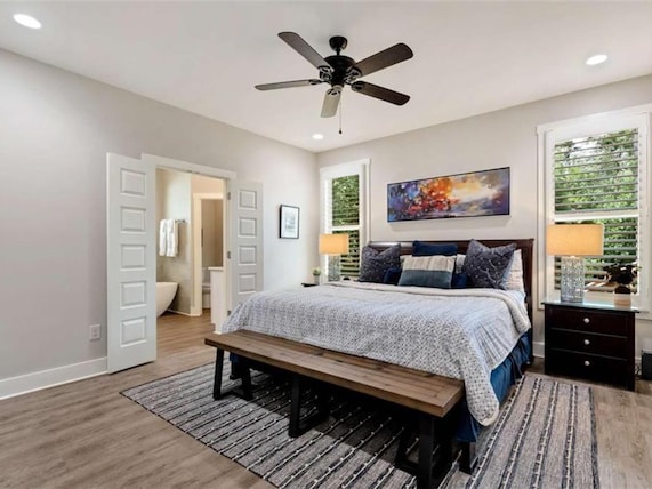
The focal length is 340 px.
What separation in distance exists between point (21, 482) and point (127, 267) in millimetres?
1961

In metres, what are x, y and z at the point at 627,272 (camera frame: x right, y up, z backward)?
(2.69, -0.25, -2.96)

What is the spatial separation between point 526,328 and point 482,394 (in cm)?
140

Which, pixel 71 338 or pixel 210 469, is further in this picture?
pixel 71 338

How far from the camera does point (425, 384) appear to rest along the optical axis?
1757 mm

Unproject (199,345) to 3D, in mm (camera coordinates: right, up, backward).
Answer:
(-1530, -1226, -4211)

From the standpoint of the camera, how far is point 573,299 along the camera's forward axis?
3056 mm

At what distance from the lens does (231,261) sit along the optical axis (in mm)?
4465

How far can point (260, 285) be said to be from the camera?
4821 millimetres

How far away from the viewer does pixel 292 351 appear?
2.36 metres

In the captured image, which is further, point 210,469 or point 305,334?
point 305,334

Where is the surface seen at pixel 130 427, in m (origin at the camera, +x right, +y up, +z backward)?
(-1.27, -1.19, -2.27)

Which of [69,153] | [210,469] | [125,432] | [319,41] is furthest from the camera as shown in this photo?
[69,153]

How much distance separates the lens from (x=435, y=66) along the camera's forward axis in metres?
2.94

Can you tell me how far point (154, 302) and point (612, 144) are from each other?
4834 mm

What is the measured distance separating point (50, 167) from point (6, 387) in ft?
5.99

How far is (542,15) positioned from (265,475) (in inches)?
130

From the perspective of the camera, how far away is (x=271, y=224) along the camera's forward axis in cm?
502

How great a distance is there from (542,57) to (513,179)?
1338mm

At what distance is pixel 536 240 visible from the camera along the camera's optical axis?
142 inches

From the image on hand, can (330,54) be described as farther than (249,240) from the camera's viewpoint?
No

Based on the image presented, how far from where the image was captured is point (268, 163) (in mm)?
4978

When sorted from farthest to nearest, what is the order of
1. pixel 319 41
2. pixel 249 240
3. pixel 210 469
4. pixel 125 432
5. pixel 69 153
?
1. pixel 249 240
2. pixel 69 153
3. pixel 319 41
4. pixel 125 432
5. pixel 210 469
